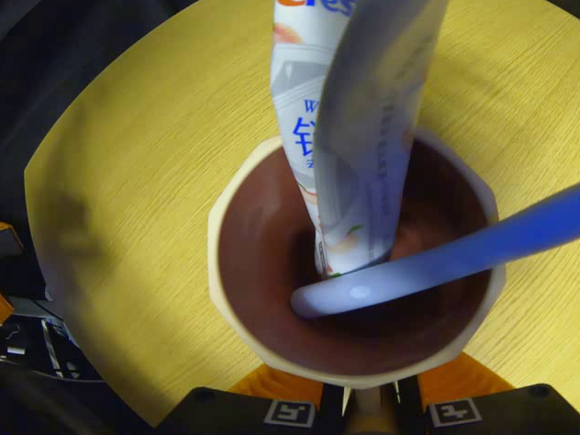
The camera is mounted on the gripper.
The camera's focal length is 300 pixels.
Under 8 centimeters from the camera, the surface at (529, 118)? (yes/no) no
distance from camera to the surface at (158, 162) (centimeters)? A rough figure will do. 26 centimeters
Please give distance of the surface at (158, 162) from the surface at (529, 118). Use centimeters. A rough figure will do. 32 centimeters
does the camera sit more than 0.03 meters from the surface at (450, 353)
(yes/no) yes
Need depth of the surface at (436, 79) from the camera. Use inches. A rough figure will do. 7 inches
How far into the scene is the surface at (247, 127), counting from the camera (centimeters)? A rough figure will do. 23 centimeters
